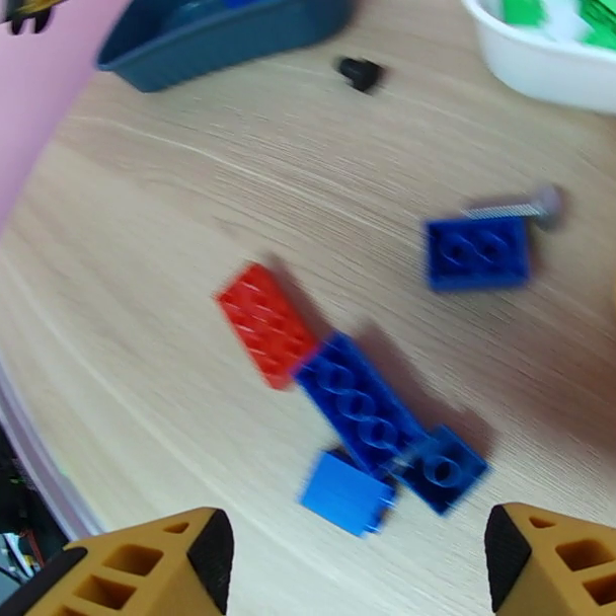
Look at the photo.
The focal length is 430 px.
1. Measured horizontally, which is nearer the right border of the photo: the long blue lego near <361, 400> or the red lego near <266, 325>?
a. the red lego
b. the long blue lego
b. the long blue lego
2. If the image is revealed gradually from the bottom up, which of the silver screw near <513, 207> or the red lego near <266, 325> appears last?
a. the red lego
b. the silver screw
b. the silver screw
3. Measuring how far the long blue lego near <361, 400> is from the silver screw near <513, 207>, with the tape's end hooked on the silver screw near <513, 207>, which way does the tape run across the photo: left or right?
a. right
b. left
b. left
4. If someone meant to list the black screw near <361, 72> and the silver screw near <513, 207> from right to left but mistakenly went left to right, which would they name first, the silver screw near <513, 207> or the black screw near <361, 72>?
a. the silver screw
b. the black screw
b. the black screw
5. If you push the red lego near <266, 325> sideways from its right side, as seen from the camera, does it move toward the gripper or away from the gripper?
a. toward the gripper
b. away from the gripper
b. away from the gripper
